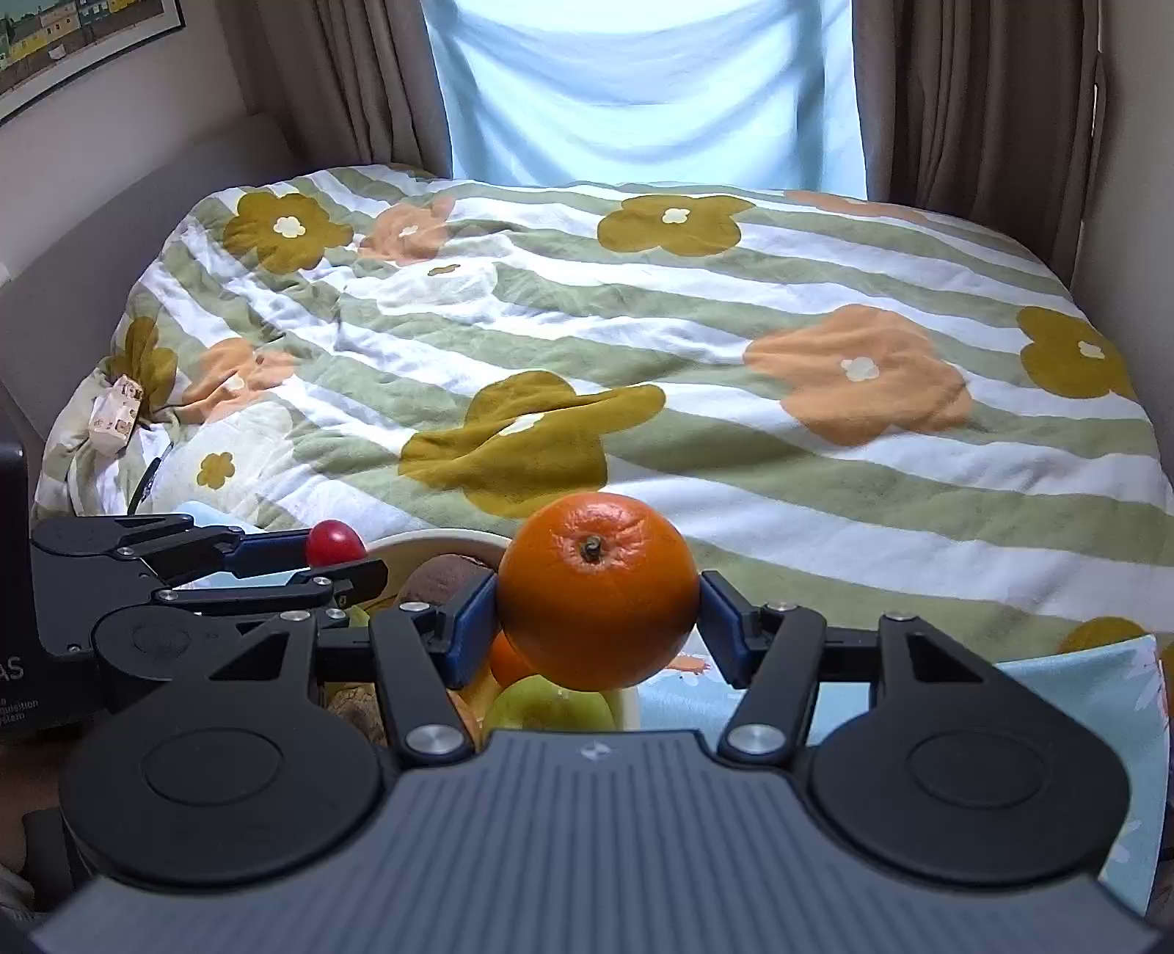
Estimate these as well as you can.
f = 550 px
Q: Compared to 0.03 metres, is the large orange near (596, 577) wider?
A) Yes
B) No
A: A
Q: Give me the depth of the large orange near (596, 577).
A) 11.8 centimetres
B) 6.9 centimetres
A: A
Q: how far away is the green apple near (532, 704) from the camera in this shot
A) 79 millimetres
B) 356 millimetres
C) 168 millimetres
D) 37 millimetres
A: C
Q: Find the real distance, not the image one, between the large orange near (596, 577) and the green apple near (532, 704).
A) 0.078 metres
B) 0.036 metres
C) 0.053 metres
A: A
